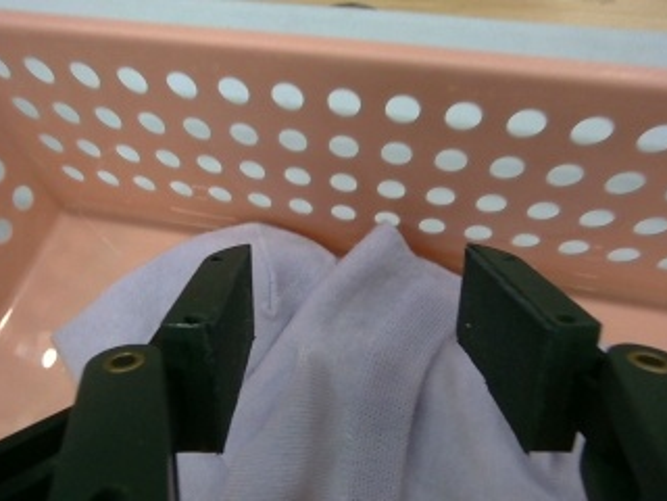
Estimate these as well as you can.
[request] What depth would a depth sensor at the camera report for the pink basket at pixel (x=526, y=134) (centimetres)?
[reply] Around 11.3 cm
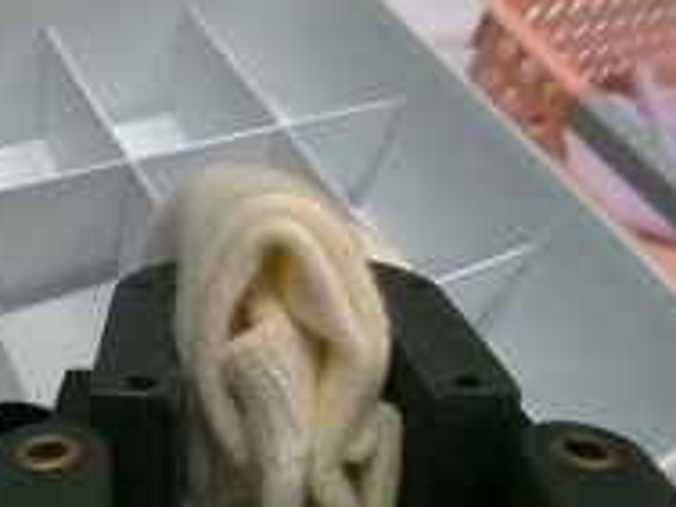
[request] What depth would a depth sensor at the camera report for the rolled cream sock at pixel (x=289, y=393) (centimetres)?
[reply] Around 8.3 cm
